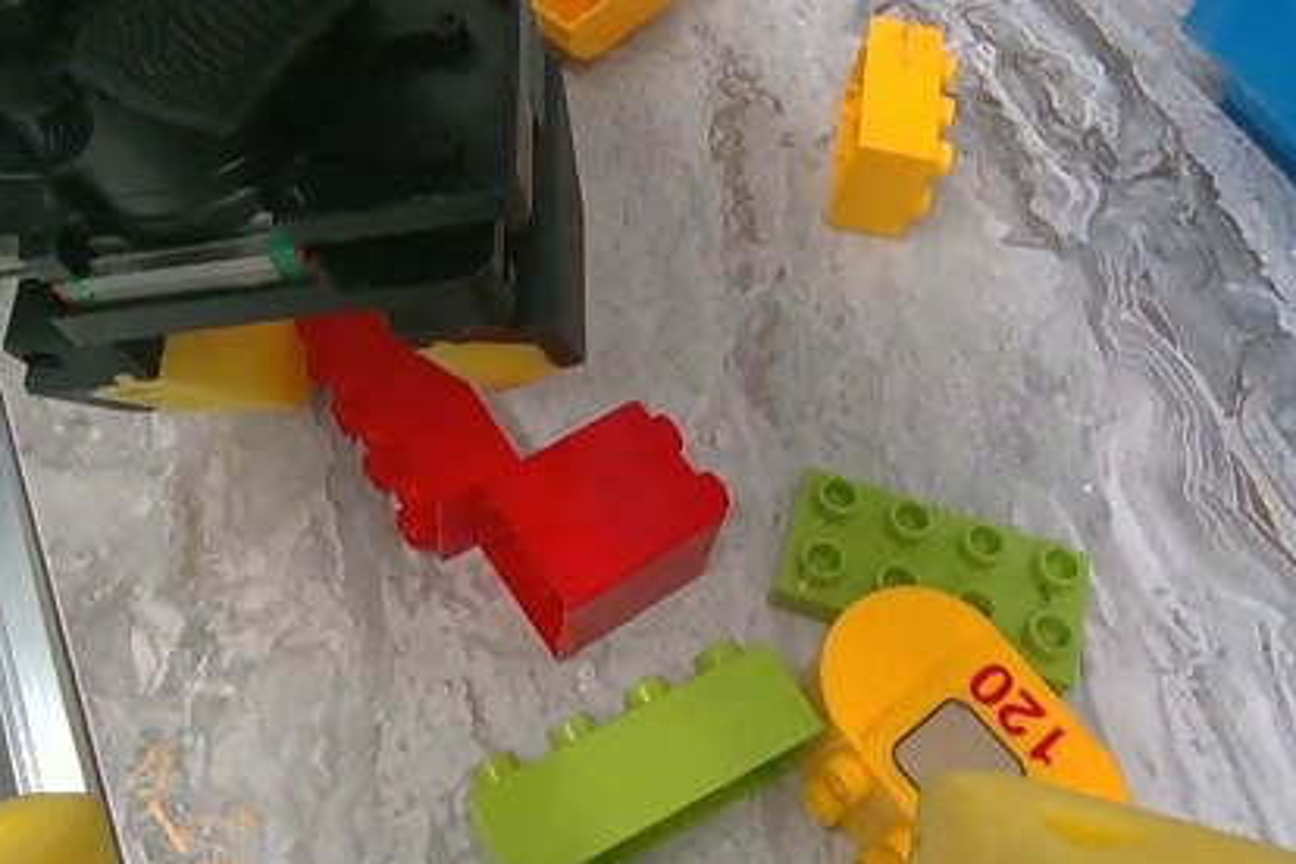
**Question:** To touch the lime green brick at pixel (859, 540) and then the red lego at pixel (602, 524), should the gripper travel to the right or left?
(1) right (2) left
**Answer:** (2)

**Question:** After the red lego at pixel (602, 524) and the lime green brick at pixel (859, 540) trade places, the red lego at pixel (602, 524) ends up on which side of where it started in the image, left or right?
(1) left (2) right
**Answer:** (2)

